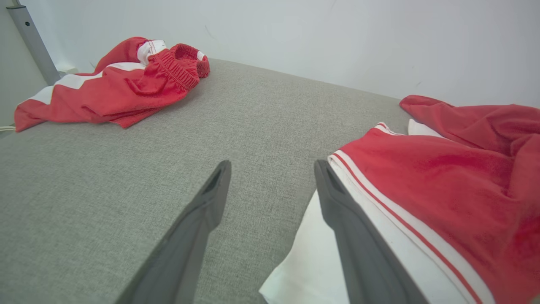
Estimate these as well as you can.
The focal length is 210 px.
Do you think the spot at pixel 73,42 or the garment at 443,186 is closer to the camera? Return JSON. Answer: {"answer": "garment at 443,186"}
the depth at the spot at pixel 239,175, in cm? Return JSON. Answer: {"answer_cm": 19.6}
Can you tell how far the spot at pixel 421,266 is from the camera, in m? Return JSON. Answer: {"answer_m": 0.146}
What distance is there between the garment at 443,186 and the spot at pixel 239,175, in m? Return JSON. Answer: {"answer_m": 0.185}
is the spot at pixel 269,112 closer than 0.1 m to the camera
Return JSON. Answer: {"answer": false}
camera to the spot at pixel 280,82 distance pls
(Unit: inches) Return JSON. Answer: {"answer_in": 14.5}
